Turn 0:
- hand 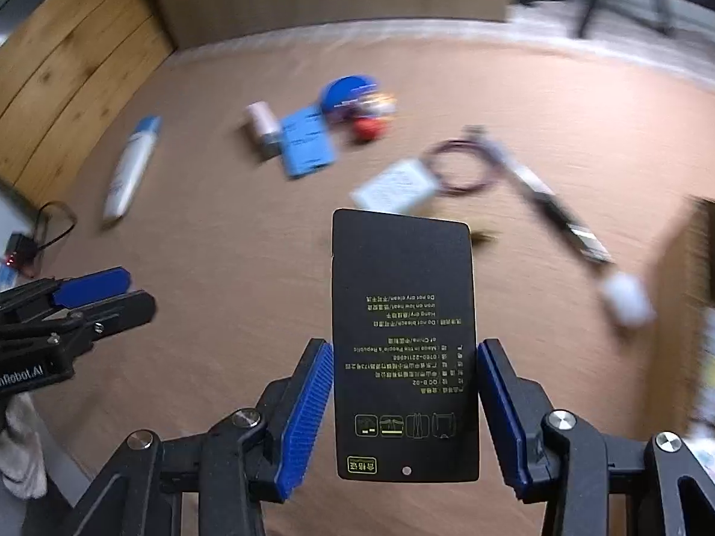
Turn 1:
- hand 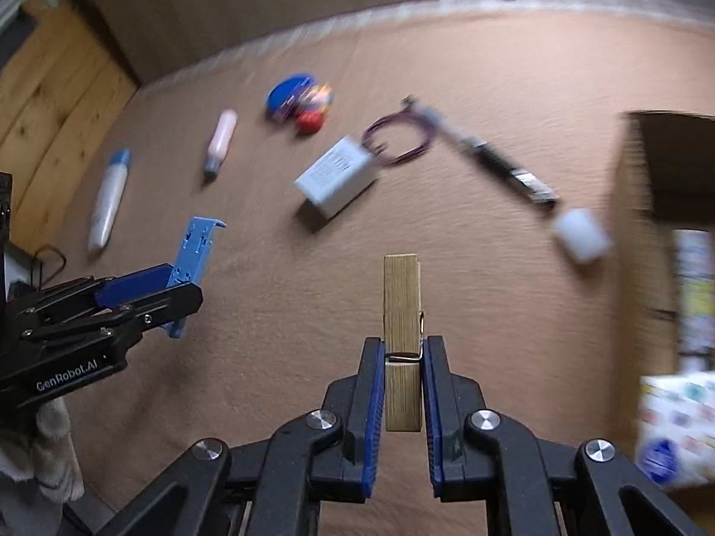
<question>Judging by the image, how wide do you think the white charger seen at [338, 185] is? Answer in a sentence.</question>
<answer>My estimate is 5.2 centimetres.</answer>
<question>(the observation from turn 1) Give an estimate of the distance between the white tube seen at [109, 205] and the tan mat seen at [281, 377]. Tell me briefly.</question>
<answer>Around 32.4 centimetres.</answer>
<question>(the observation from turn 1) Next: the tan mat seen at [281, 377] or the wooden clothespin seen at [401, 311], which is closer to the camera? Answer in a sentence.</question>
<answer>The wooden clothespin is closest.</answer>
